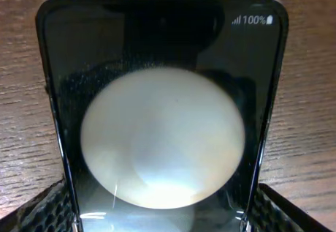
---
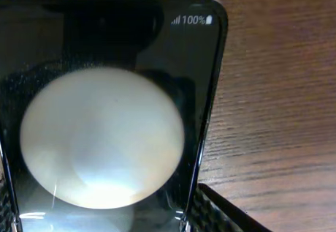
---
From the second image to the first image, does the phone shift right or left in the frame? right
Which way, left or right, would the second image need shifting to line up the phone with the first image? right
